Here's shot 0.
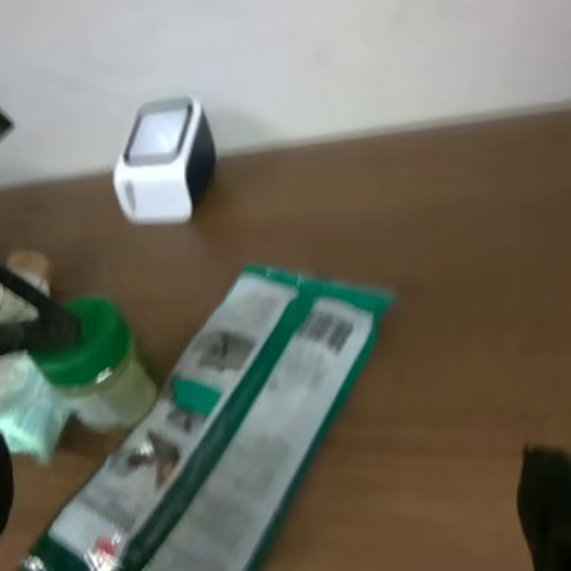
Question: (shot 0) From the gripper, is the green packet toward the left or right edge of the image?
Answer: Left

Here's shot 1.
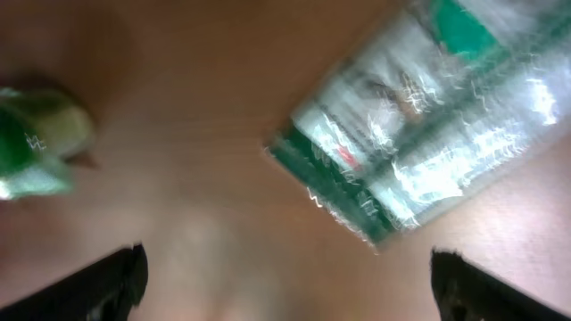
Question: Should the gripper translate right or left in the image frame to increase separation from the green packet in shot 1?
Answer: Left

